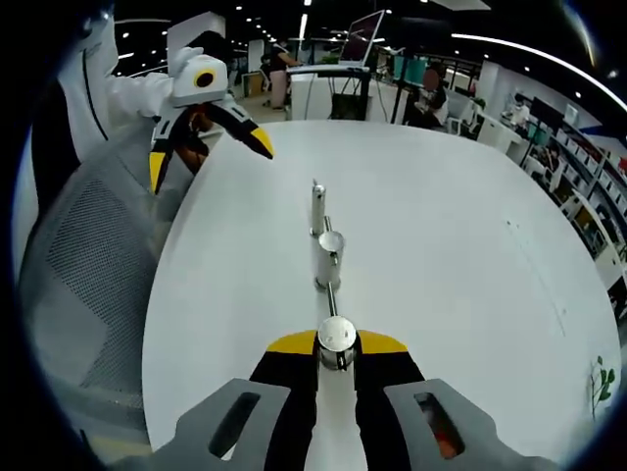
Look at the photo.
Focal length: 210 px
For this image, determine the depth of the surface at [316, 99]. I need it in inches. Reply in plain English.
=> Looking through the camera, the surface at [316, 99] is about 66.7 inches away.
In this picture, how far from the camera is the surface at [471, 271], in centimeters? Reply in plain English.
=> The distance between the lens and the surface at [471, 271] is 21.9 centimeters.
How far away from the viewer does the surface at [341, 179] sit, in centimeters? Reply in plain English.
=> The surface at [341, 179] appears at a camera distance of 32.9 centimeters.
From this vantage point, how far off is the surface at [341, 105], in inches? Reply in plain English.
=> The range from the camera to the surface at [341, 105] is 70.1 inches.
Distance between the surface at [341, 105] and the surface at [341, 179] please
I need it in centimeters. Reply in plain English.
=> As the crow flies, the surface at [341, 105] to the surface at [341, 179] is 192.2 centimeters.
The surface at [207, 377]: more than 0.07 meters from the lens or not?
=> Yep.
